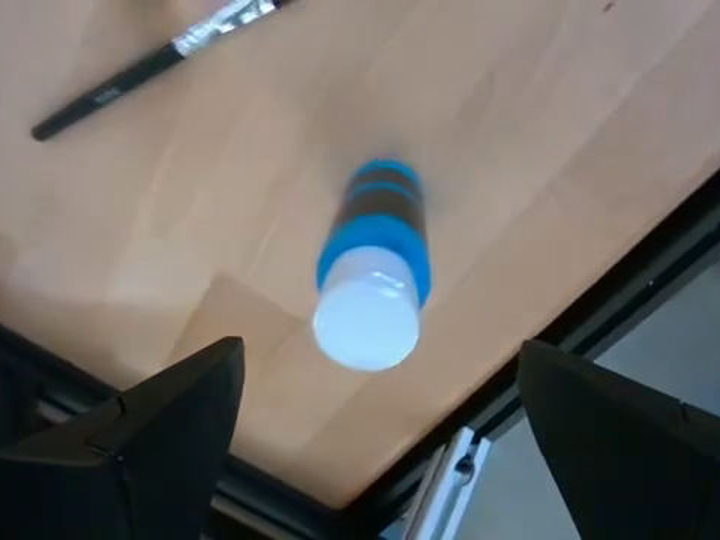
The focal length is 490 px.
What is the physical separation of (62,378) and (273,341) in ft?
0.408

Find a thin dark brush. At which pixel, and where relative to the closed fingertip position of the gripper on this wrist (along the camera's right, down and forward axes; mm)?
[152,68], offset (-87, -100, 78)

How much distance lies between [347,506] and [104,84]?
27.0cm

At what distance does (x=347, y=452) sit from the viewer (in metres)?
0.282

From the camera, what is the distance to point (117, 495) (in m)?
0.056

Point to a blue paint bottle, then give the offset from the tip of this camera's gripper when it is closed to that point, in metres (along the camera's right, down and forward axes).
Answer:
[371,270], offset (-0.002, -0.020, 0.010)

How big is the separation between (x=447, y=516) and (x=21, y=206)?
26.2 cm

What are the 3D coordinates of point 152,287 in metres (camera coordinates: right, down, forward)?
(-0.106, 0.009, 0.241)

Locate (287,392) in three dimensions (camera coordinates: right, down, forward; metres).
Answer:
(-0.040, 0.067, 0.265)

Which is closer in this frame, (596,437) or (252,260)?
(596,437)

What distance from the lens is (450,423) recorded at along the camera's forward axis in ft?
0.874

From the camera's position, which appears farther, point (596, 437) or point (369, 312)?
point (369, 312)

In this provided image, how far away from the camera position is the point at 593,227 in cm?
21.0

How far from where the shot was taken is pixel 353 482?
29.4 cm

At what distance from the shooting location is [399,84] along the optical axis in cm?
18.9

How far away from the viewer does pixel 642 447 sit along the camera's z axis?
0.071 metres

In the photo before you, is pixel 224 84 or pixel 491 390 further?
pixel 491 390

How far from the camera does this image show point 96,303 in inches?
9.78
